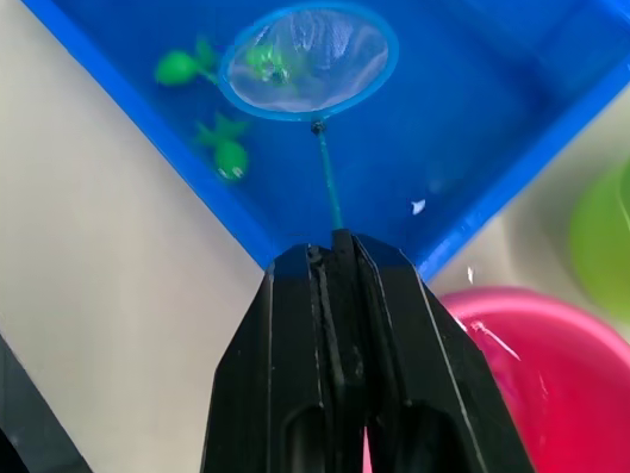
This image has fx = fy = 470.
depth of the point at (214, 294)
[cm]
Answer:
Close to 25.3 cm.
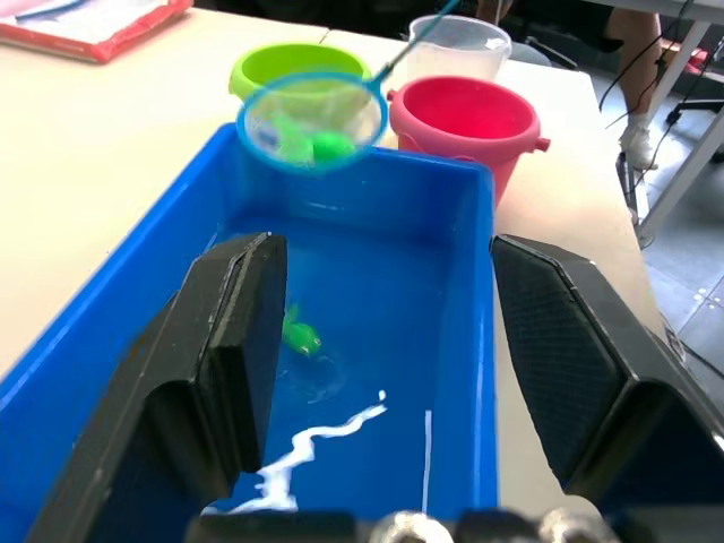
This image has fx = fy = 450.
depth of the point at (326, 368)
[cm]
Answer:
Close to 24.4 cm.
